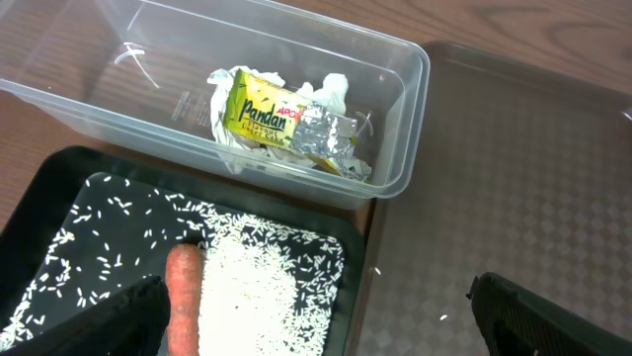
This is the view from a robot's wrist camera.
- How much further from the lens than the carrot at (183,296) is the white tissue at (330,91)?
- about 0.057 m
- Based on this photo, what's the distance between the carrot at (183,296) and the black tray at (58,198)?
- about 0.141 m
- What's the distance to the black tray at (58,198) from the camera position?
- about 0.272 m
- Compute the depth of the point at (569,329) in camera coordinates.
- about 0.060 m
